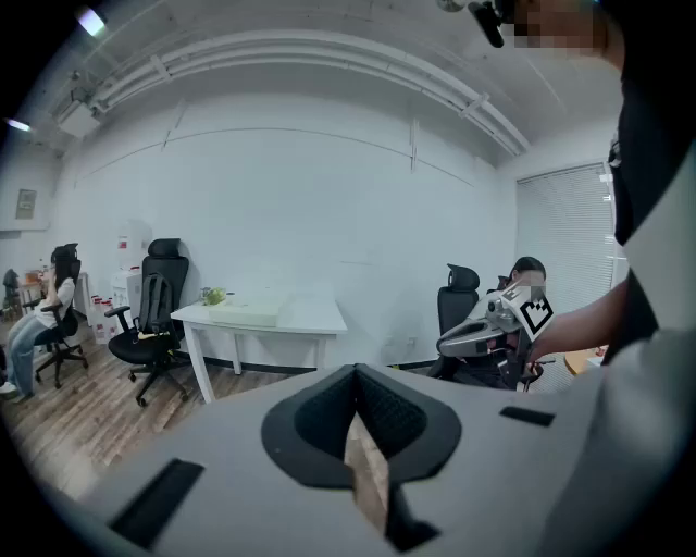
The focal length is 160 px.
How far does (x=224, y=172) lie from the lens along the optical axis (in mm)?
1015

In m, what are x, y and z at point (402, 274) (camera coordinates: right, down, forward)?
(0.481, -0.041, 1.442)

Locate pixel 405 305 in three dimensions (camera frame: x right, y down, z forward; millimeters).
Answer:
(522, 245, 1493)

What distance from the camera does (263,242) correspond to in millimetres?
1171

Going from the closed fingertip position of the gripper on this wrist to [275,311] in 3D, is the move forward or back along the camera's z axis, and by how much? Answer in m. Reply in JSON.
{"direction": "forward", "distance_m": 0.603}

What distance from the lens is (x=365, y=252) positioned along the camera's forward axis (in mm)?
1345

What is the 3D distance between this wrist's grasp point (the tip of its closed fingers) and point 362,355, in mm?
1532

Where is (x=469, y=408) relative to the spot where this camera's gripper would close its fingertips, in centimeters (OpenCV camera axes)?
(3.8, -0.3, -6.5)

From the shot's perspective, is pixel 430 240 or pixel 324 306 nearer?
pixel 324 306

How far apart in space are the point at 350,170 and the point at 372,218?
0.449 m

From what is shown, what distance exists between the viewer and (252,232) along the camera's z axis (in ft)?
3.750

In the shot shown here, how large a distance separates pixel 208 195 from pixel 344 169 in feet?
3.801

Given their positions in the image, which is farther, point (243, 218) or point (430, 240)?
point (430, 240)

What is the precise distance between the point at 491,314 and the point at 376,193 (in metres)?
1.323

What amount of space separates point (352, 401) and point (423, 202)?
65.88 inches

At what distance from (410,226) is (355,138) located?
94.0 cm

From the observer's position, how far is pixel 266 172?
1.094m

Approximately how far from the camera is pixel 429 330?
160.5 centimetres

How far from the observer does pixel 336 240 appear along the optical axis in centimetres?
128.3

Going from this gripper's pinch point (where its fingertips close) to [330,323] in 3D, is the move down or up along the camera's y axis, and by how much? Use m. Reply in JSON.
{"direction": "down", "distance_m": 0.172}

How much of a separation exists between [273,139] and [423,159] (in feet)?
4.586

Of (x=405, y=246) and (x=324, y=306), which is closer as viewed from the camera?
(x=324, y=306)

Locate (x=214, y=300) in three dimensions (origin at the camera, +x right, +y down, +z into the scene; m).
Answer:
(-0.784, 0.126, 0.791)

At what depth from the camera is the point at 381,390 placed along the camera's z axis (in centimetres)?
7.6

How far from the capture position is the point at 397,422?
0.201 ft
